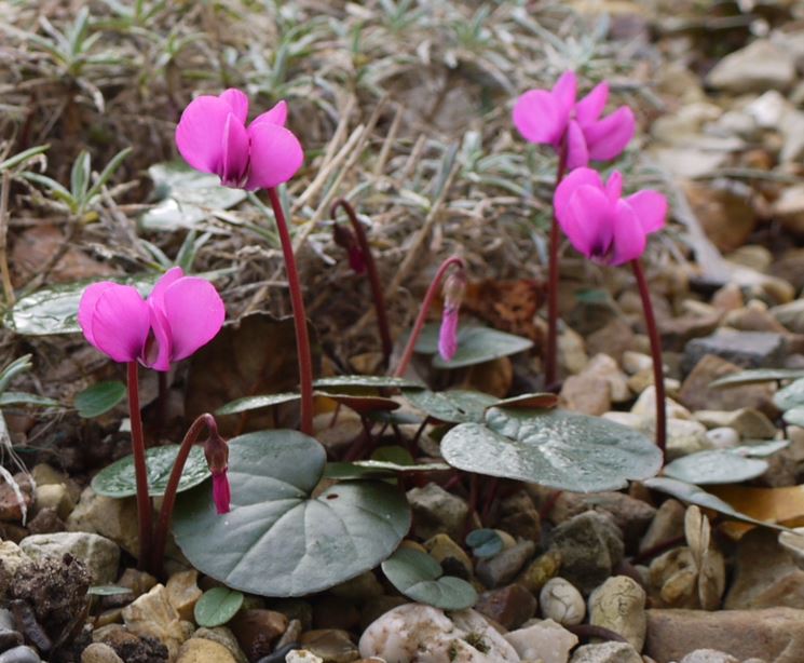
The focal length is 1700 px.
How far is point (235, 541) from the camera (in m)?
0.26
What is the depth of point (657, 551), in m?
0.29
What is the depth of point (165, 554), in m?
0.28
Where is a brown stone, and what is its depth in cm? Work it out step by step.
Location: (722, 396)
Endpoints: (684, 380), (771, 398)
Size in pixels = sqrt((771 - 684)^2 + (398 - 380)^2) = 89 px
Actual size ≈ 1.8 cm
Distance from the camera = focal length * actual size / size in pixels = 1700 * 1.8 / 89 = 34.4 cm
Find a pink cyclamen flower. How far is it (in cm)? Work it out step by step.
Location: (151, 319)
Endpoints: (79, 324), (225, 313)
Size in pixels = sqrt((225 - 79)^2 + (324 - 313)^2) = 146 px
Actual size ≈ 2.1 cm
Distance from the camera = focal length * actual size / size in pixels = 1700 * 2.1 / 146 = 24.5 cm
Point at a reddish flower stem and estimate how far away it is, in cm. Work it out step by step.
Location: (298, 314)
Endpoints: (272, 187), (311, 433)
Size in pixels = sqrt((311 - 272)^2 + (433 - 187)^2) = 249 px
Actual size ≈ 4.0 cm
Distance from the camera = focal length * actual size / size in pixels = 1700 * 4.0 / 249 = 27.3 cm
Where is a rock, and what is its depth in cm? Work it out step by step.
Location: (737, 349)
Endpoints: (684, 350), (785, 348)
Size in pixels = sqrt((785 - 684)^2 + (350 - 348)^2) = 101 px
Actual size ≈ 2.2 cm
Distance from the camera = focal length * actual size / size in pixels = 1700 * 2.2 / 101 = 37.0 cm
